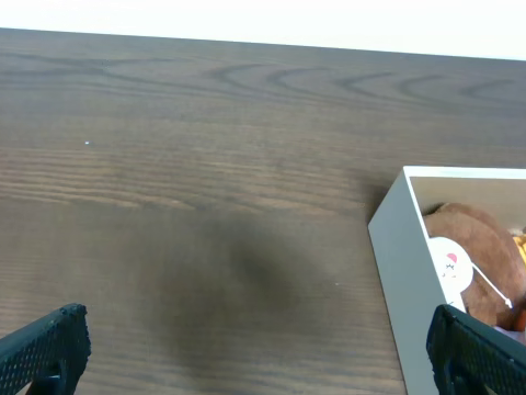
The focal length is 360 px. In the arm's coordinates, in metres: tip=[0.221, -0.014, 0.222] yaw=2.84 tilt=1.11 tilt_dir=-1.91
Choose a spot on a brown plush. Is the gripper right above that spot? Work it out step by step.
Brown plush: at (459, 223)
Where the gripper would land: below the image
Gap right in the image ≈ 0.187 m
Gap up in the image ≈ 0.138 m
Image right, in the arm's axes = (cos(yaw), sin(yaw)) = (cos(2.84), sin(2.84)) = (-0.955, 0.297)
Image up, in the arm's axes = (-sin(yaw), cos(yaw)) = (-0.297, -0.955)
Move = gap right · image right + gap up · image up = 0.187 · (-0.955, 0.297) + 0.138 · (-0.297, -0.955) = (-0.220, -0.076) m
Goal = tip + move = (0.221, -0.014) + (-0.220, -0.076) = (0.001, -0.090) m
Distance to move = √((-0.220)² + (-0.076)²) = 0.233 m
Lined up (within 0.02 m)? 0.233 ≥ 0.02, so no
